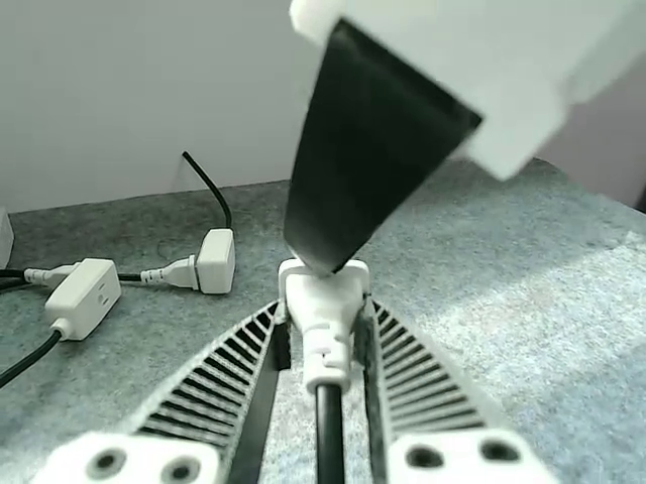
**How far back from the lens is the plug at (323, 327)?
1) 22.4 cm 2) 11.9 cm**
2

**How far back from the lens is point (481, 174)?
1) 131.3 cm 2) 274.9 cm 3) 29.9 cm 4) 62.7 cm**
4

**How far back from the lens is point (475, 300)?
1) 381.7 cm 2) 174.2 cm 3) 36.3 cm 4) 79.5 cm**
3

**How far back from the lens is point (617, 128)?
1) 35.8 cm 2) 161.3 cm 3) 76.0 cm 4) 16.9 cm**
3

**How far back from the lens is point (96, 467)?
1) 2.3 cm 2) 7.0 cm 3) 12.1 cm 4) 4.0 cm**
2

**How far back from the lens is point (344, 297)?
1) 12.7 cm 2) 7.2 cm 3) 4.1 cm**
1

